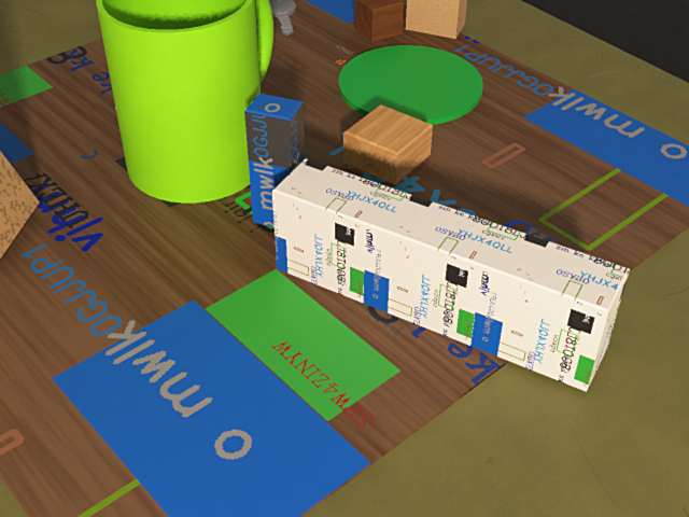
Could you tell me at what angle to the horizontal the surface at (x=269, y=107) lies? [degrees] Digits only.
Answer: 0
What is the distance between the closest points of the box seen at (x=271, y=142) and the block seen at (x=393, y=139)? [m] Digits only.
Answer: 0.050
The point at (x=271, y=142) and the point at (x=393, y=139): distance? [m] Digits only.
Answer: 0.089
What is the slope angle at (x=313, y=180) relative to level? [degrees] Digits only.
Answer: 0
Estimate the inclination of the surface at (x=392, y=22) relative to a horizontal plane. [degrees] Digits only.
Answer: 90
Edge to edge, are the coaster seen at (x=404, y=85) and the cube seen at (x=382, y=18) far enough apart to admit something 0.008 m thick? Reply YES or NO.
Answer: YES
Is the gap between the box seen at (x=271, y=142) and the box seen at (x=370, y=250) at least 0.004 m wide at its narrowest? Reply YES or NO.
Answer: YES
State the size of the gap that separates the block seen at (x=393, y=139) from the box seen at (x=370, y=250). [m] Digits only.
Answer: 0.063
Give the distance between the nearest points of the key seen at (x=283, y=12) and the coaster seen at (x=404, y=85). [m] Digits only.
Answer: 0.060
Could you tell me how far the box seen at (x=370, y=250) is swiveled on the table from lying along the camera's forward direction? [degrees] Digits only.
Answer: 61
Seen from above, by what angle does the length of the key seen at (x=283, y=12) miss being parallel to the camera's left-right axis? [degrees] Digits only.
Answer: 79
